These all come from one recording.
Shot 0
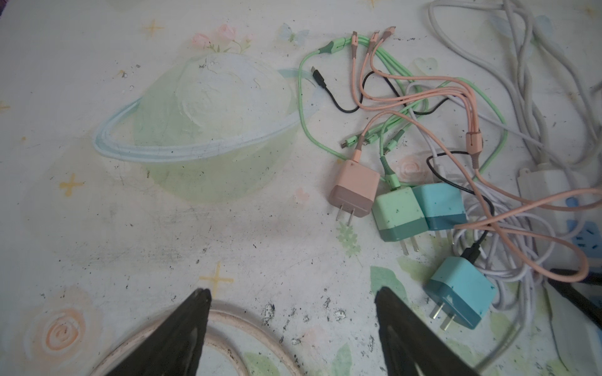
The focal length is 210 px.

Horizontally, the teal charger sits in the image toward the right.
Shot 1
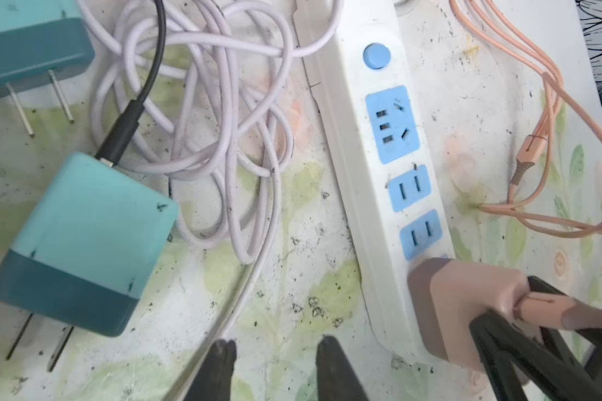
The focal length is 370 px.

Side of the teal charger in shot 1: left.
